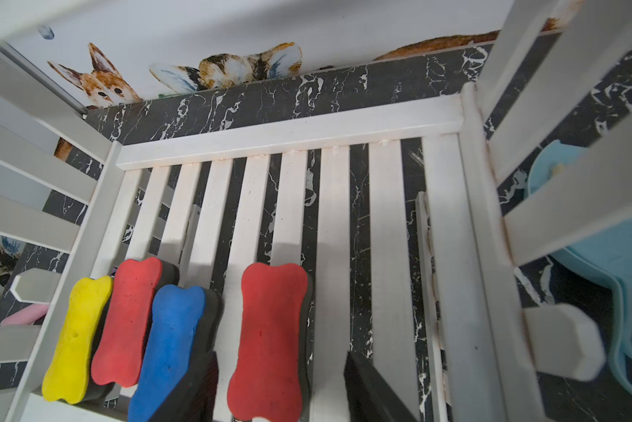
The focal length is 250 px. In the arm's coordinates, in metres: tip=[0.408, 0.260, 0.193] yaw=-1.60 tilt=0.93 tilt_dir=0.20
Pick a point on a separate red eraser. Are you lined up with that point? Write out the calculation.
Separate red eraser: pixel (269, 390)
Where the gripper would land if lowered vertically: (298, 361)
Error right in the image ~ -0.014 m
Error up in the image ~ -0.011 m
Image right, in the arm's axes = (cos(yaw), sin(yaw)) = (cos(-1.60), sin(-1.60)) = (-0.029, -1.000)
Image up, in the arm's axes = (-sin(yaw), cos(yaw)) = (1.000, -0.029)
Move = error right * image right + error up * image up = -0.014 * (-0.029, -1.000) + (-0.011) * (1.000, -0.029) = (-0.011, 0.014) m
Target = tip + move = (0.408, 0.260) + (-0.011, 0.014) = (0.397, 0.274) m
Length of the move = sqrt((-0.011)**2 + 0.014**2) = 0.018 m
Lined up (within 0.02 m)? 0.018 < 0.02, so yes
